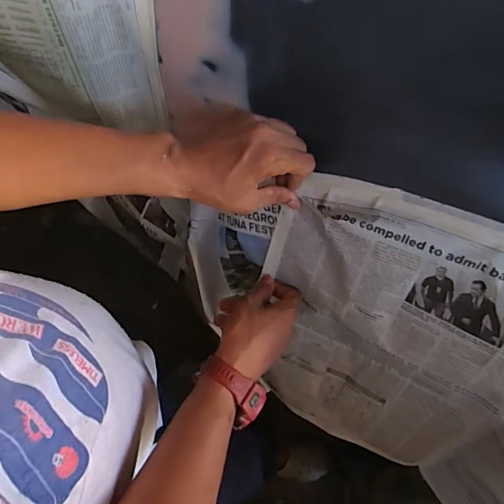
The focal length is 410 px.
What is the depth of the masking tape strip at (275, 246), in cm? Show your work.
Edges: (289, 207), (268, 275)
Actual size ≈ 8.7 cm
Apparent size = √((289 - 268)² + (275 - 207)²) = 71 px
Distance from the camera = focal length · actual size / apparent size = 410 · 8.7 / 71 = 50.2 cm
